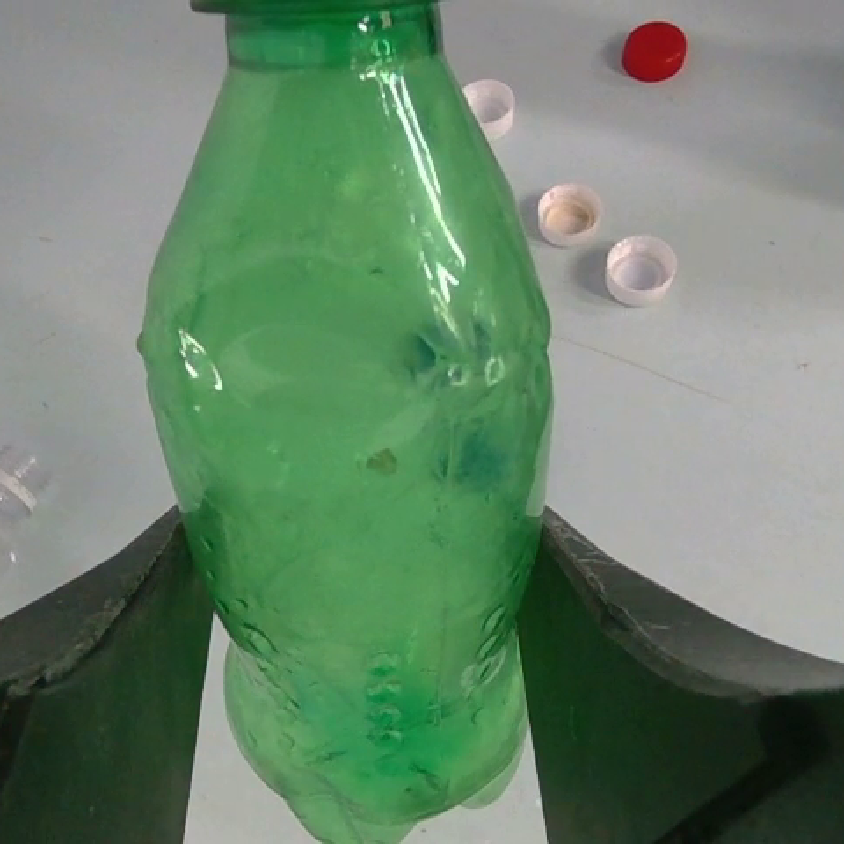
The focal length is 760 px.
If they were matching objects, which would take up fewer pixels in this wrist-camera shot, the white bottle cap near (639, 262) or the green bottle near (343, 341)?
The white bottle cap

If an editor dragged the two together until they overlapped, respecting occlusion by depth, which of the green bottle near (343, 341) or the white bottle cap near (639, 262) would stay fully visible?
The green bottle

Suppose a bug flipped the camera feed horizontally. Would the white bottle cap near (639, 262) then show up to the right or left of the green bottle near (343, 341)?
Left

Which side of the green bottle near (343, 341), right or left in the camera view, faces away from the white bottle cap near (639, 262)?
Left

